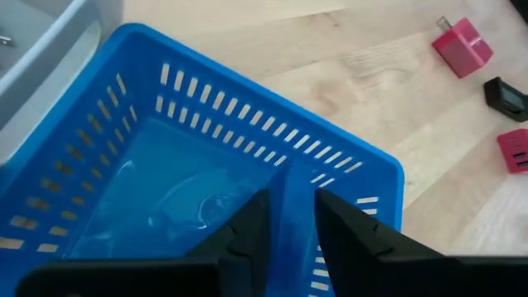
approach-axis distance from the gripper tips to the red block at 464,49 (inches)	9
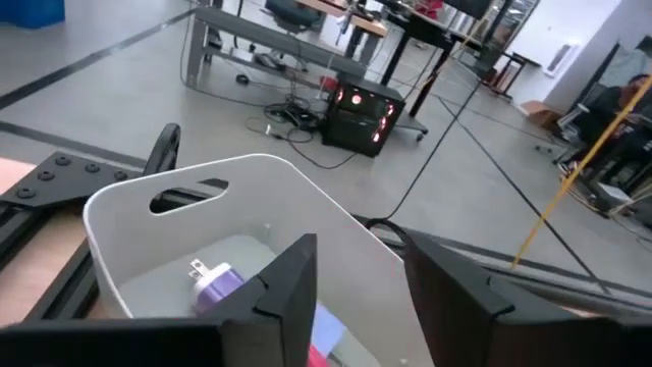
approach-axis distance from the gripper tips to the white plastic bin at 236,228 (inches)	6
